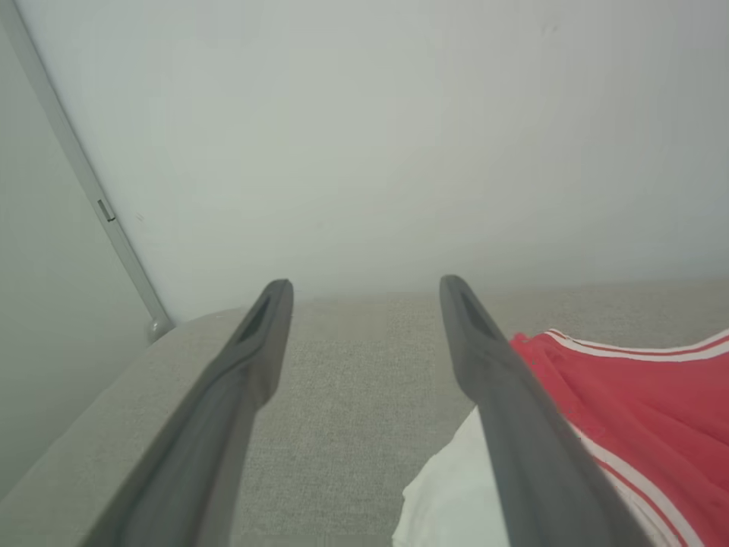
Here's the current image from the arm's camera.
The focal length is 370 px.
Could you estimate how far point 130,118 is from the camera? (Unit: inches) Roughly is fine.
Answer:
The camera is 21 in from point 130,118.
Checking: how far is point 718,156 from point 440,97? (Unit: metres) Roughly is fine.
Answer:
My estimate is 0.36 m.
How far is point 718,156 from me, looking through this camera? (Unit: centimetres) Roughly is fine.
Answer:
About 43 cm from the camera.
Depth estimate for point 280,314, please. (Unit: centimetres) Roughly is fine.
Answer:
It's about 9 cm away.
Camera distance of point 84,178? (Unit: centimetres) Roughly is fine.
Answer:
It's about 57 cm away.
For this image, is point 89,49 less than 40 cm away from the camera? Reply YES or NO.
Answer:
NO
